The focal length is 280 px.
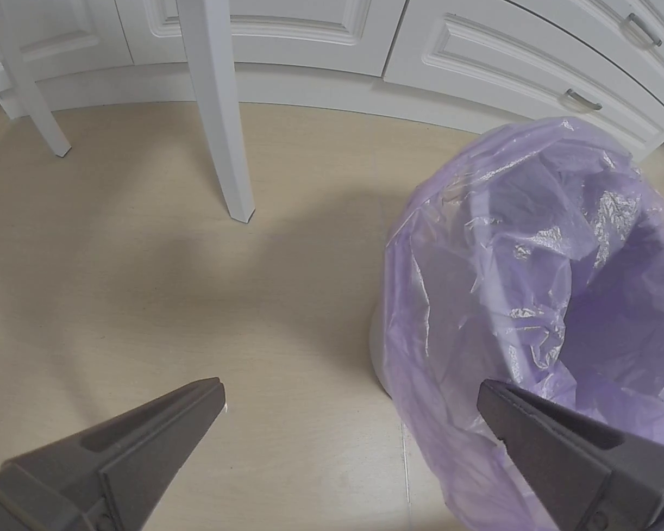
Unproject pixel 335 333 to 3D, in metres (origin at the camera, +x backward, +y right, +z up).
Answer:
(-0.323, 0.004, -0.079)

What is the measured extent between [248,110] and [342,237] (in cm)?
28.5

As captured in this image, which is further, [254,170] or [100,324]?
[254,170]

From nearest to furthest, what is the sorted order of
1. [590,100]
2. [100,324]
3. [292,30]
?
[100,324] → [292,30] → [590,100]

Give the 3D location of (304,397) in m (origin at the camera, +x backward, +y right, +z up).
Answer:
(-0.291, -0.031, -0.142)

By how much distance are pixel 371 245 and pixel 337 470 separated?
0.897ft

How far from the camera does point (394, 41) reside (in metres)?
0.329

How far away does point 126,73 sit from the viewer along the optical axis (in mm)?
346

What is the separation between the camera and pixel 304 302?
13.02 inches

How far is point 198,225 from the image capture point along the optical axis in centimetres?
34.7

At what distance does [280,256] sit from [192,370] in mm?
167

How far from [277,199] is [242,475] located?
0.334 m

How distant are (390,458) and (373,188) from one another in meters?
0.359

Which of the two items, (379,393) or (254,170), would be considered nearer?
(379,393)

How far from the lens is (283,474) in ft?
0.844

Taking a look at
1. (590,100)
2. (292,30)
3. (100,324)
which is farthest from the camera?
(590,100)

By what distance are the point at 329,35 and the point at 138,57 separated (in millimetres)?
299

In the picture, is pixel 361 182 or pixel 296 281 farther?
pixel 361 182

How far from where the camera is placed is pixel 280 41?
1.078ft

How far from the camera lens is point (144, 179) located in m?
0.361

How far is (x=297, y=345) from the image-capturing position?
1.019ft

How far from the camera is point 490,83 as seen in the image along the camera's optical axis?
1.231 feet

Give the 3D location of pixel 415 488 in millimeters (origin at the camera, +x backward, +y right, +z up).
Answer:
(-263, 90, -255)
